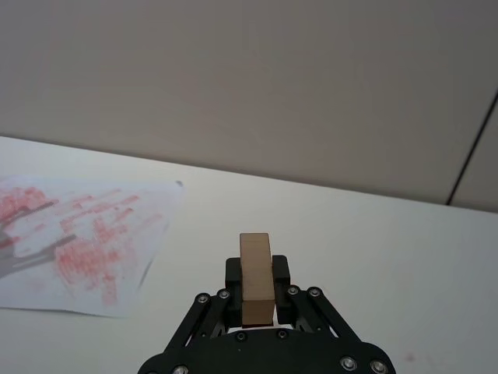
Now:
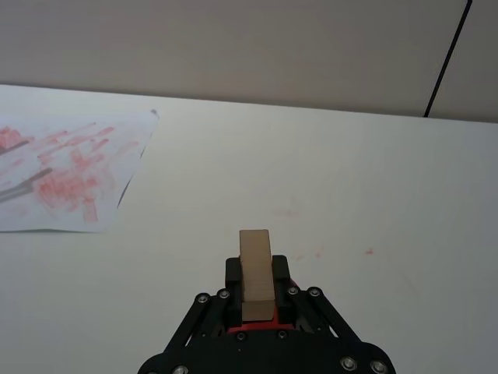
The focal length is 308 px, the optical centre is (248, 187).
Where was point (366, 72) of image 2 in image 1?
[392, 161]
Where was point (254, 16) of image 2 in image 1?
[286, 104]
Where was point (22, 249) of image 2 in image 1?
[35, 333]
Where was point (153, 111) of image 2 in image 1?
[179, 182]
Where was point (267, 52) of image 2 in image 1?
[295, 135]
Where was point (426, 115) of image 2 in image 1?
[448, 203]
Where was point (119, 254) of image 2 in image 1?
[139, 346]
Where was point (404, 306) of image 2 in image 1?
out of view
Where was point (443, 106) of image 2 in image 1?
[467, 196]
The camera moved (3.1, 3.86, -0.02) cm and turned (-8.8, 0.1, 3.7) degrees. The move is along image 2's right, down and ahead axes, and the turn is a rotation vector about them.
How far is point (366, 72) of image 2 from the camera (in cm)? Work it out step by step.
Match in image 1: (392, 161)
Lens distortion: small
Without the rotation = (392, 161) rotated by (8.8, -0.1, -3.7) degrees = (392, 103)
Disparity in y = 103 − 72 = 31 px
Pixels from centre = 103 − 187 = -84 px
Depth = (focal length × move down − pixels from centre × move ahead) / disparity = (308 × 3.86 − (-84) × (-0.02)) / 31 = (1188.88 − 1.68) / 31 = 1187.2 / 31 = 38.3 cm
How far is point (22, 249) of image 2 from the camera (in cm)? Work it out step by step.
Match in image 1: (35, 333)
Lens distortion: small
Without the rotation = (35, 333) rotated by (8.8, -0.1, -3.7) degrees = (55, 291)
Disparity in y = 291 − 249 = 42 px
Pixels from centre = 291 − 187 = 104 px
Depth = (focal length × move down − pixels from centre × move ahead) / disparity = (308 × 3.86 − 104 × (-0.02)) / 42 = (1188.88 − (-2.08)) / 42 = 1190.96 / 42 = 28.4 cm
